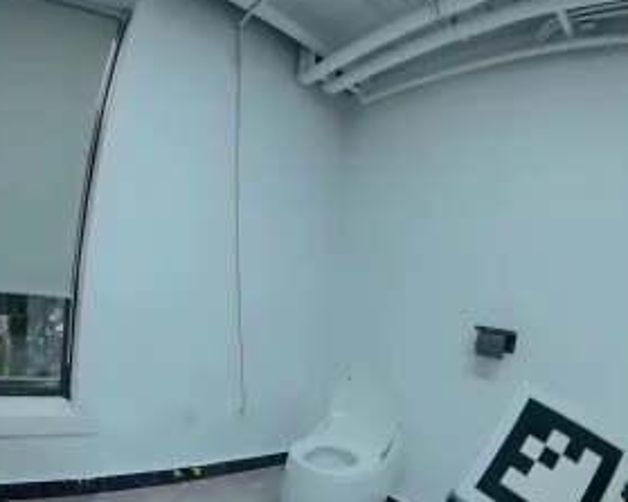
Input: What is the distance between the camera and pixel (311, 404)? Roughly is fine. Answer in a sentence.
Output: Pixel (311, 404) is at a depth of 7 ft.
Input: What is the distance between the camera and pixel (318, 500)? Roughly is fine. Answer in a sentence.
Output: The z-distance from the camera to pixel (318, 500) is 4 ft.
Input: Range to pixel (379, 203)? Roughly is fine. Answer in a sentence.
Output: In camera coordinates, pixel (379, 203) has a depth of 7 ft.
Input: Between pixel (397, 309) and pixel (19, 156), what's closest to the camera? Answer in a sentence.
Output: From the camera's viewpoint, the closer of pixel (397, 309) and pixel (19, 156) is pixel (19, 156).
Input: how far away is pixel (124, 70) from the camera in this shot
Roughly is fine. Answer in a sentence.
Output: Along the camera's viewing axis, pixel (124, 70) is 5 ft out.
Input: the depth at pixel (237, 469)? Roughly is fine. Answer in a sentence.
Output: The photo places pixel (237, 469) at a depth of 5 ft.
